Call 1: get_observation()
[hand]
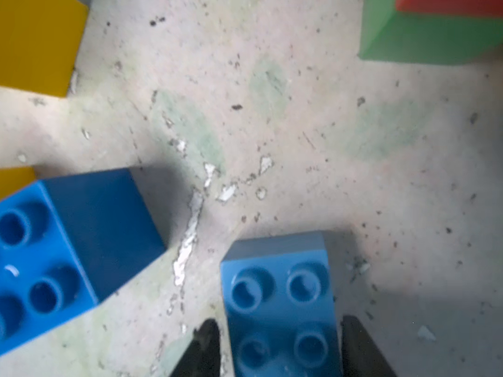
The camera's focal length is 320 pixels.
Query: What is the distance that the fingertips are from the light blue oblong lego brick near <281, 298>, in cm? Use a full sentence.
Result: Distance from the claw tips to the light blue oblong lego brick near <281, 298> is estimated at 1.6 cm.
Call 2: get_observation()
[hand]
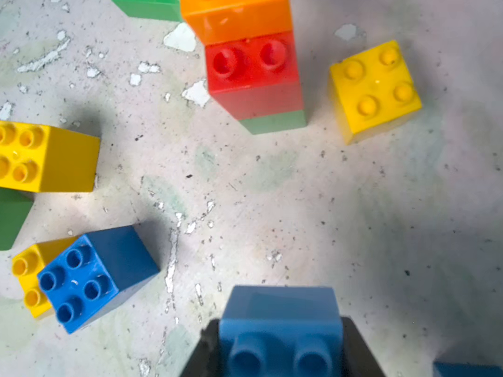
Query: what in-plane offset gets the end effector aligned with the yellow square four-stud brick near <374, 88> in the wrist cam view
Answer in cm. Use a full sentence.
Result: The sideways and vertical offset from the gripper's axis to the yellow square four-stud brick near <374, 88> is 4.4 cm to the right and 4.9 cm up.
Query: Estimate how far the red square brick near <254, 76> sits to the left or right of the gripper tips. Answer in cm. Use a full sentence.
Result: Measured left/right from the fingertips, the red square brick near <254, 76> sits 0.7 cm to the left.
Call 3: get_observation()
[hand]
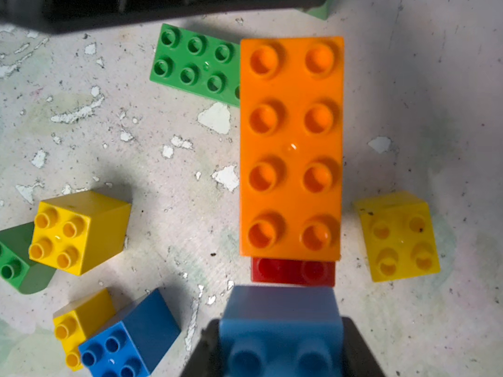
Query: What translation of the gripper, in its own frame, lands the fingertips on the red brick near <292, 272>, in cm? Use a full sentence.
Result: The hand-frame displacement from the fingertips to the red brick near <292, 272> is 0.6 cm to the right, 0.6 cm up and 1.6 cm forward.
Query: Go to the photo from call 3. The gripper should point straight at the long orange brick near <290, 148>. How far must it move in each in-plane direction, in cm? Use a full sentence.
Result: The planar move that aligns the end effector with the long orange brick near <290, 148> is 0.5 cm to the right and 4.7 cm up.
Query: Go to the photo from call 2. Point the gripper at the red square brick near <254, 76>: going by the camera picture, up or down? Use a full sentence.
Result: As shown by the wrist cam, the gripper reaches the red square brick near <254, 76> in aim by moving up.
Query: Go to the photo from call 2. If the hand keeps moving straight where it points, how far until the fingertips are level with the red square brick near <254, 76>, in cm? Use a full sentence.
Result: The gripper's remaining advance to be level with the red square brick near <254, 76> is 4.3 cm.
